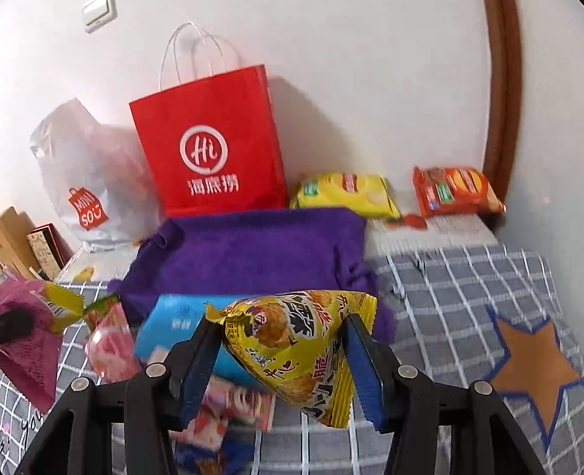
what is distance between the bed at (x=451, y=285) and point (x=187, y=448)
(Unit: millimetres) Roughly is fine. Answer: 354
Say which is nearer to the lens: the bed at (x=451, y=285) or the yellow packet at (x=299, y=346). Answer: yellow packet
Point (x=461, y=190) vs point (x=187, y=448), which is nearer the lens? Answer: point (x=187, y=448)
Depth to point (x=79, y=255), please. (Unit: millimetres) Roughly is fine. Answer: 484
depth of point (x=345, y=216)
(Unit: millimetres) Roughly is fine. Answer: 417
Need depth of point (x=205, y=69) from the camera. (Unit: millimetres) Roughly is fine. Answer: 413
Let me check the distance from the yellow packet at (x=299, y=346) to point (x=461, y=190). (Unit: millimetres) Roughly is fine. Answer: 493
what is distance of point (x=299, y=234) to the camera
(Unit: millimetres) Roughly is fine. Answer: 428
